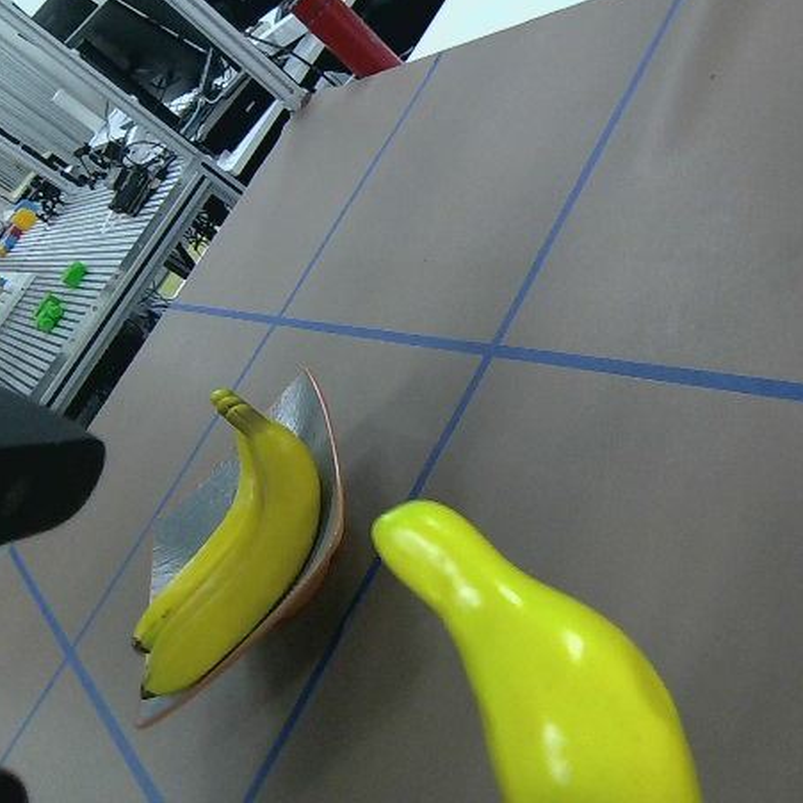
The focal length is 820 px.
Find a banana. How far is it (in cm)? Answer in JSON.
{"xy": [264, 561], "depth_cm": 54.9}
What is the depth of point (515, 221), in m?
0.695
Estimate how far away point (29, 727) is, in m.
0.806
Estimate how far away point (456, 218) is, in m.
0.768
